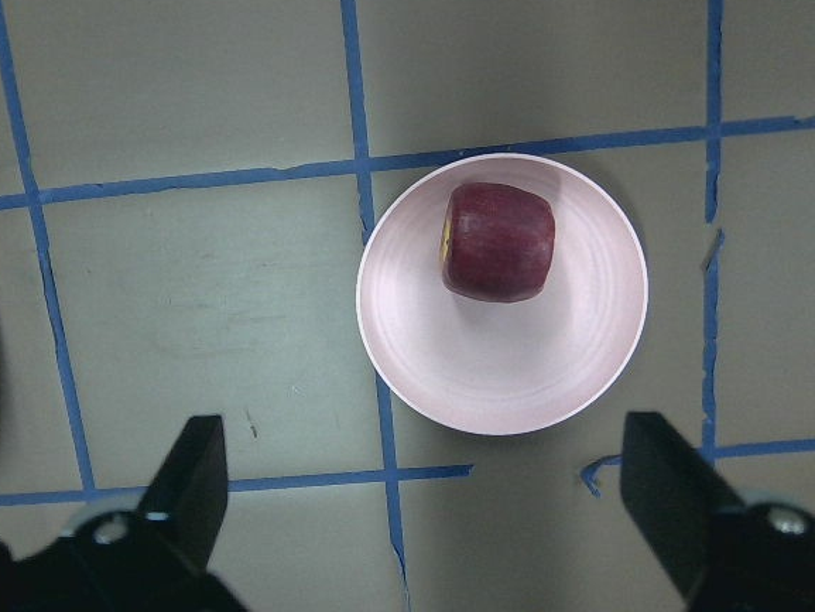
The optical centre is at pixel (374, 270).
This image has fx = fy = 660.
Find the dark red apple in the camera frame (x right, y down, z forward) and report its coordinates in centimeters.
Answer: 7.4, -2.6, 39.1
